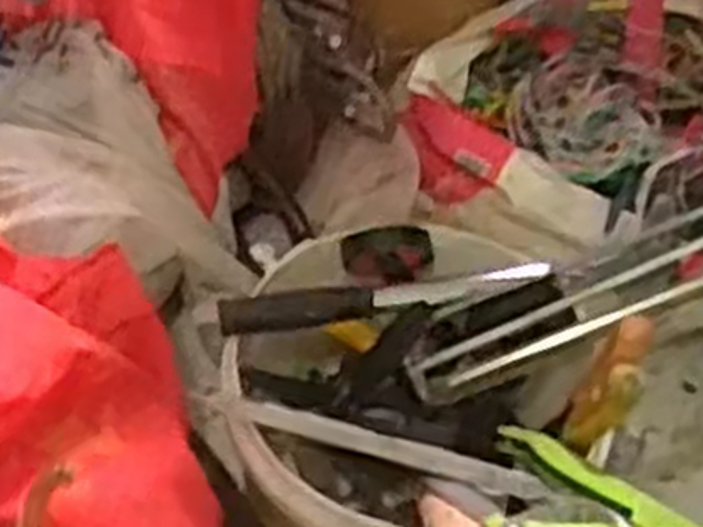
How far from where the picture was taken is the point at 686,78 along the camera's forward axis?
3.300 ft

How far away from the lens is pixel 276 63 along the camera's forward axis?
0.933 m

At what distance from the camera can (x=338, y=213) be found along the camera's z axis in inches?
37.60

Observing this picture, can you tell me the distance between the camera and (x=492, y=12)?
1.031m

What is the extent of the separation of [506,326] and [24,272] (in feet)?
1.007

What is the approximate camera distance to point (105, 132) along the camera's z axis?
94.2 cm

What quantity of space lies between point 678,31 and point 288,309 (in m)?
0.393

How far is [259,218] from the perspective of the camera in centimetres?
105.8

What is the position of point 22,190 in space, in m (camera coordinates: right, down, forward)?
(-0.224, -0.051, 0.879)

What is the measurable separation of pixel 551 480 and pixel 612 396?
58 mm

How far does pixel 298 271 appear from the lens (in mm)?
890

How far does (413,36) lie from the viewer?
1.020m

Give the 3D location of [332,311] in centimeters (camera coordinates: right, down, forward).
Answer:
(-1.3, 3.0, 81.5)

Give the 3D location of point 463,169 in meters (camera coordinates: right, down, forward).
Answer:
(0.075, -0.064, 0.933)

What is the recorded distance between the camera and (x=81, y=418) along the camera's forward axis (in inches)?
29.94
